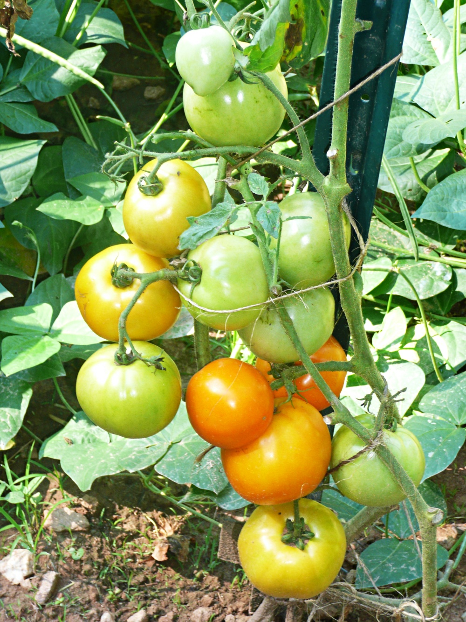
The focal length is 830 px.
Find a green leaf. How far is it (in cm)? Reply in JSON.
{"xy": [393, 563], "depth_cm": 67.5}
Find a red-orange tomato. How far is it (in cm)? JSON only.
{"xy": [281, 457], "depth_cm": 51.5}
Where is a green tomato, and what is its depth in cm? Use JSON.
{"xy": [288, 558], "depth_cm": 54.3}
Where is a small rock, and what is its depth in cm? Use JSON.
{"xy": [66, 520], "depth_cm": 76.2}
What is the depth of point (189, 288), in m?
0.478
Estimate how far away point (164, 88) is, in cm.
100.1
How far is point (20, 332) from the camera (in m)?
0.764
